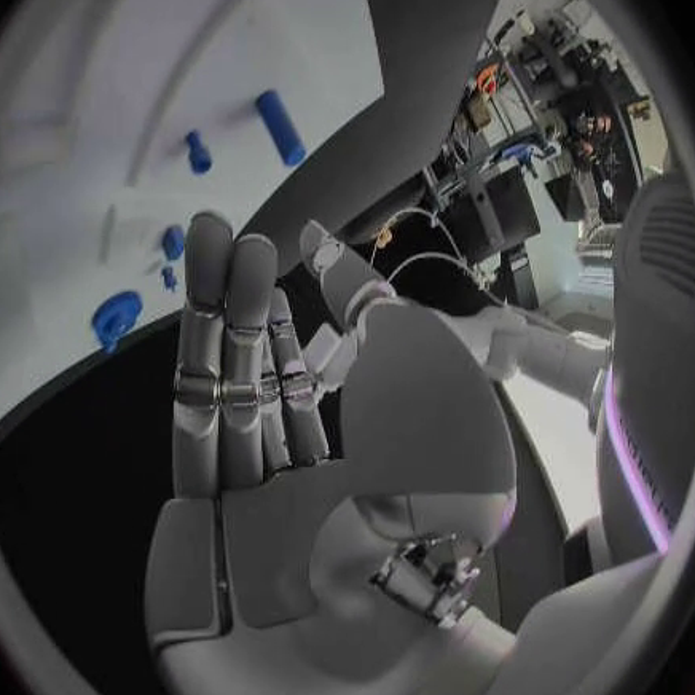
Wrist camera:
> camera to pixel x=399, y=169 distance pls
0.395 meters
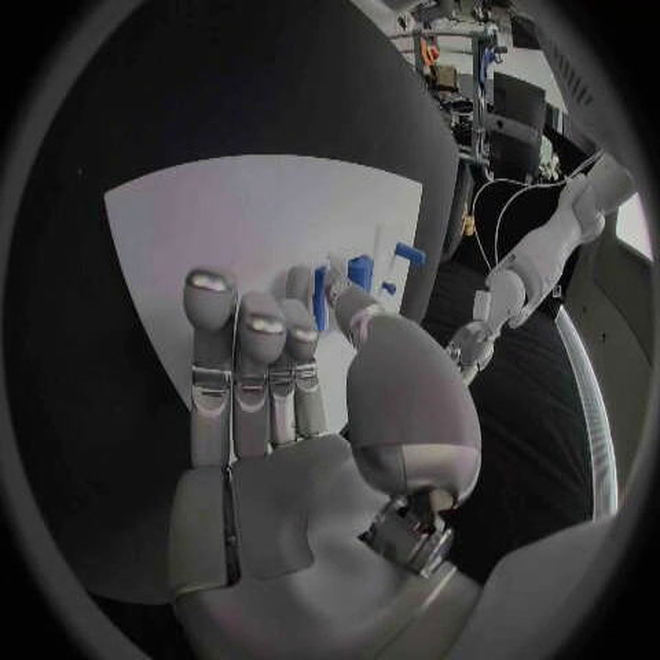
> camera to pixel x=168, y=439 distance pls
0.104 meters
